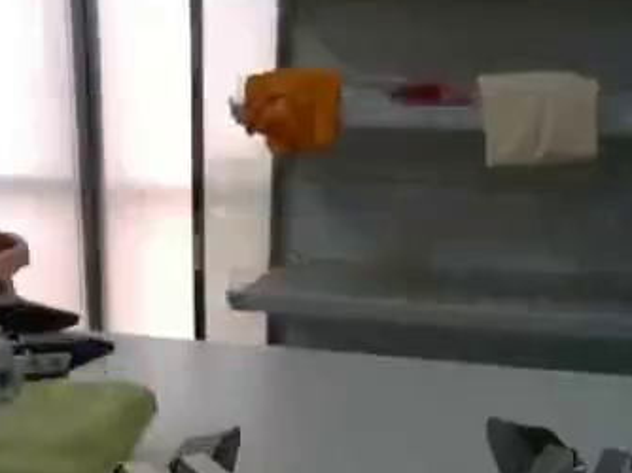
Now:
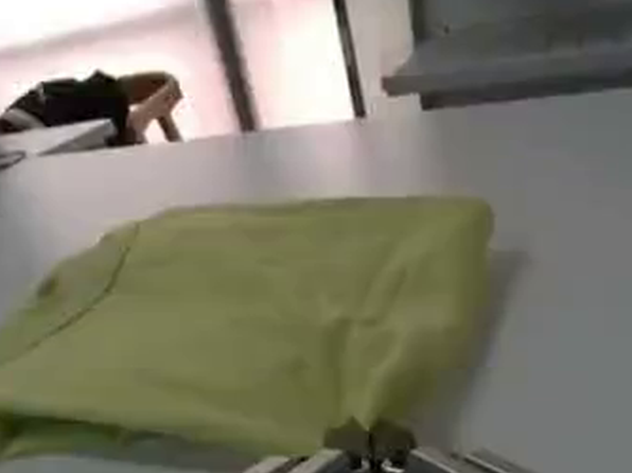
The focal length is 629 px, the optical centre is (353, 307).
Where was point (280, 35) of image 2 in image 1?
[148, 229]
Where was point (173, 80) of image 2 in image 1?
[23, 244]
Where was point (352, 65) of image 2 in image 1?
[200, 270]
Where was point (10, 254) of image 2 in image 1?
out of view
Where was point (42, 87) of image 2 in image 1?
out of view
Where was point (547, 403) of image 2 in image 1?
out of view
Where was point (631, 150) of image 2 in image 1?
[422, 432]
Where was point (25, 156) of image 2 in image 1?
out of view
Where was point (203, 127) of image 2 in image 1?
[45, 295]
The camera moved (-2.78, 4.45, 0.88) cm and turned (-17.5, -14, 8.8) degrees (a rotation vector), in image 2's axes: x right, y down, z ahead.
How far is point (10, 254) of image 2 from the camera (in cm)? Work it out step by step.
Match in image 1: out of view, so can't triangulate
Depth ≈ 53.3 cm
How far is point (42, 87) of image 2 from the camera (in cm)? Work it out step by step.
Match in image 1: out of view, so can't triangulate
Depth ≈ 196.0 cm
